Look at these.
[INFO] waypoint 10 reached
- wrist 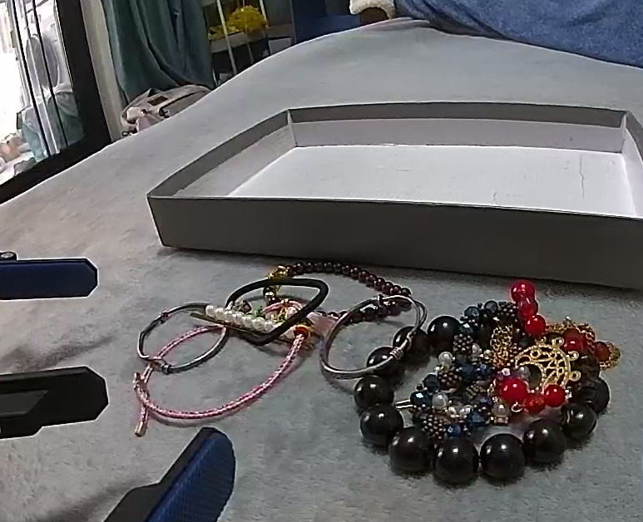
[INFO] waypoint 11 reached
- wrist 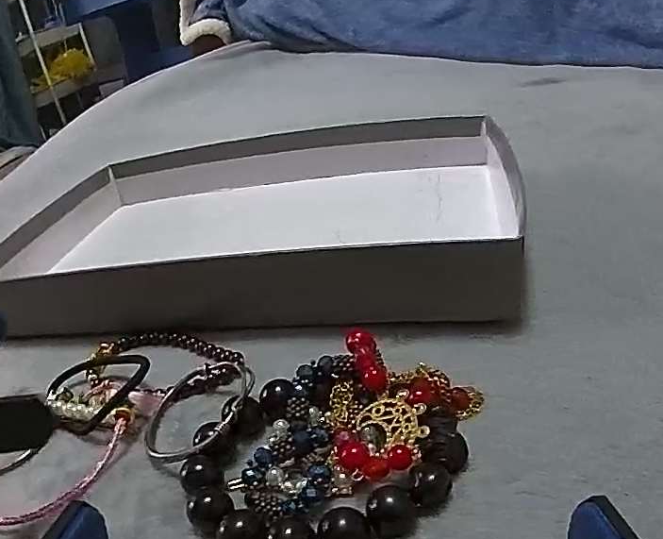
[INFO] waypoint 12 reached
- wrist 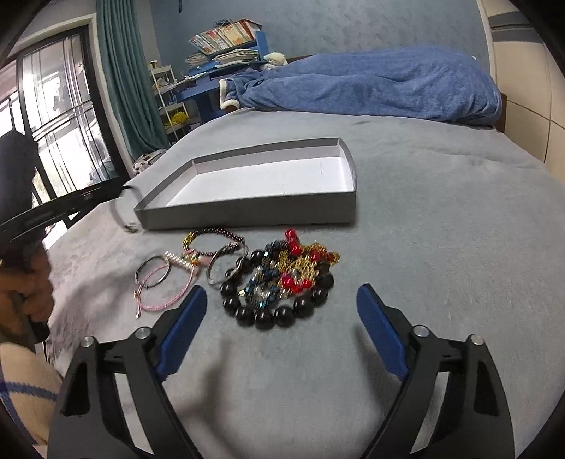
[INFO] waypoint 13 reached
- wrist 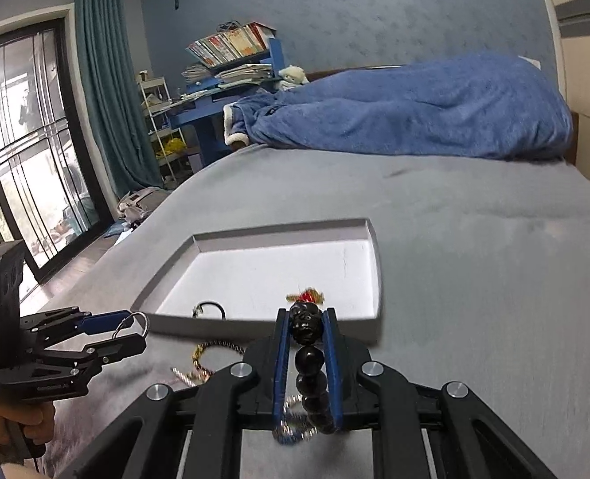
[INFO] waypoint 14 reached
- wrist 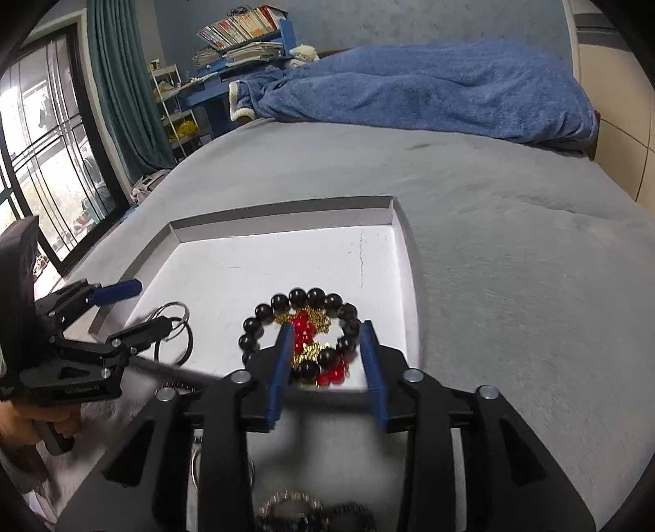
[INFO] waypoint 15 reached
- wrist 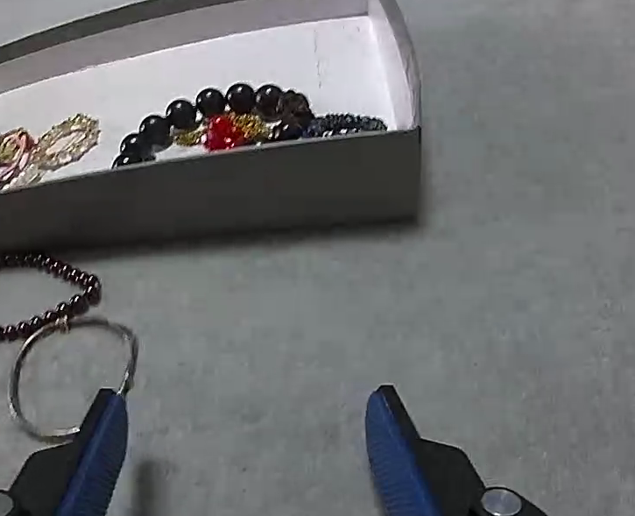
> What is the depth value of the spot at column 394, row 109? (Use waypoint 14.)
around 68.5 centimetres
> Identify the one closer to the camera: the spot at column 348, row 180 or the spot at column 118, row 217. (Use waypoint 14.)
the spot at column 348, row 180
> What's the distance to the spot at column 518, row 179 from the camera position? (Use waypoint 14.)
around 33.6 centimetres
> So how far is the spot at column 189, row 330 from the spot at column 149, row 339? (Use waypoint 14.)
around 5.5 centimetres
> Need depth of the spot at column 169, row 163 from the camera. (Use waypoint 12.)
around 54.4 centimetres
